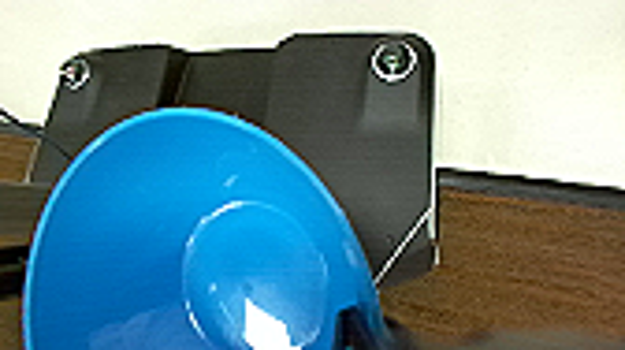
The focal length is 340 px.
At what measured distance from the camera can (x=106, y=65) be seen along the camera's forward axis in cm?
58.1

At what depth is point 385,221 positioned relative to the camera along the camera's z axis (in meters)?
0.397

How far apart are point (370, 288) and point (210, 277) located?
111 millimetres

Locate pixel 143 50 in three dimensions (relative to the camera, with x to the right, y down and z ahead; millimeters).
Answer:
(-285, -211, 568)

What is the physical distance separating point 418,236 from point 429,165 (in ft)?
0.281

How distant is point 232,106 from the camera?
0.531 m

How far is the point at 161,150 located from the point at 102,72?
20.84 inches

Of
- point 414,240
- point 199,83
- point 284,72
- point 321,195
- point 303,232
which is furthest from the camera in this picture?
point 199,83

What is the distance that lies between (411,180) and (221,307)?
0.280 m

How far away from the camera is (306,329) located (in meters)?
0.172

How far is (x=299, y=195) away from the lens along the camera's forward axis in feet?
0.508

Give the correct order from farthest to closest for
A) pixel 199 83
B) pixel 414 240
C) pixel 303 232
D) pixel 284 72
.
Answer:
pixel 199 83 > pixel 284 72 > pixel 414 240 > pixel 303 232

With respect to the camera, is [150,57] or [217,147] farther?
[150,57]

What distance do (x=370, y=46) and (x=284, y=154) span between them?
36.6cm

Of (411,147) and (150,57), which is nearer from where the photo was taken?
(411,147)

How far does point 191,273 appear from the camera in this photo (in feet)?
0.654

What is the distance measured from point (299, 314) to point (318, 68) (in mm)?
364

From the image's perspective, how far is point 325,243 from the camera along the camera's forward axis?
0.511 feet

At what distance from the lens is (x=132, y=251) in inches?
7.20

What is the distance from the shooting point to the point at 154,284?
191mm

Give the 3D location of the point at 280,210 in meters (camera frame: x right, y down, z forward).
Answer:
(-0.016, 0.019, 0.177)

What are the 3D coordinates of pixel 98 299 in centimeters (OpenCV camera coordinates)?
(-11.2, 6.5, 17.6)
